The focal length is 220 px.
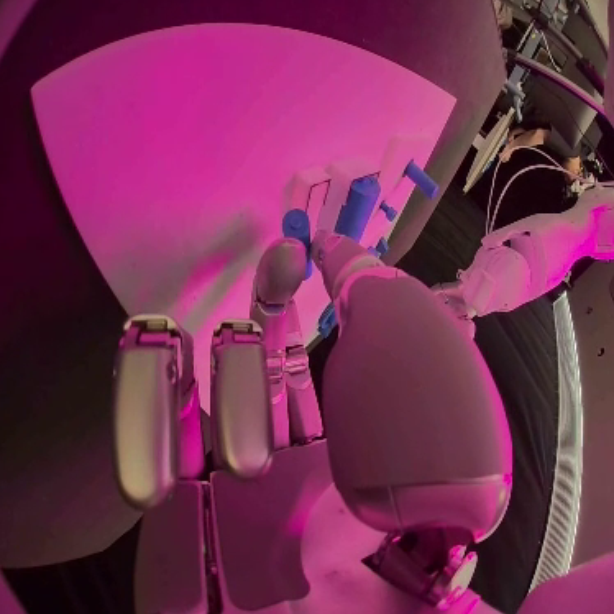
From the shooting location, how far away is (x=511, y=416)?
3.053 ft

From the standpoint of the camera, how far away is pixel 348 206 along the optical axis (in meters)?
0.151

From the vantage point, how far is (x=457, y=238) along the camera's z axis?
143.9 cm

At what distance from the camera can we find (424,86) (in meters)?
0.147

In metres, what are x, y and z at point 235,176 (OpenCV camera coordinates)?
(-0.035, -0.051, 0.098)

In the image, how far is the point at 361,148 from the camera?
154mm

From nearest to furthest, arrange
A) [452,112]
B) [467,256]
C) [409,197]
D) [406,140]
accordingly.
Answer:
[406,140] → [452,112] → [409,197] → [467,256]

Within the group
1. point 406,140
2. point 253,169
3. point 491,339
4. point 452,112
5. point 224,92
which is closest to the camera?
point 224,92

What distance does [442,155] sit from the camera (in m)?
0.336

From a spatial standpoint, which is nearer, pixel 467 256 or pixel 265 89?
pixel 265 89

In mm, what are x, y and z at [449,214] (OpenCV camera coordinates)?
(1170, -630, 1546)

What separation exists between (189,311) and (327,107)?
0.127 meters

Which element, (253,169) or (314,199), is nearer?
(253,169)

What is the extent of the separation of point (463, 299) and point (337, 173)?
1.030 ft

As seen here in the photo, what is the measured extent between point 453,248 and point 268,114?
1.704 m

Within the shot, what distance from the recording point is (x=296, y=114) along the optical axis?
0.319 ft

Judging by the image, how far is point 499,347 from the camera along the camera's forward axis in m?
1.130

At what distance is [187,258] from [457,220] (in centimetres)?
203.8

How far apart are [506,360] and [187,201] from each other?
176.4 centimetres

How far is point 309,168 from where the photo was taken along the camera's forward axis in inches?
5.13

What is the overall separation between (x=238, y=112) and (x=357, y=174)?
0.301 ft

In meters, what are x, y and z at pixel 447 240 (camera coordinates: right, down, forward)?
(1.015, -0.397, 1.383)

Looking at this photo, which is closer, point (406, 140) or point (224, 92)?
point (224, 92)
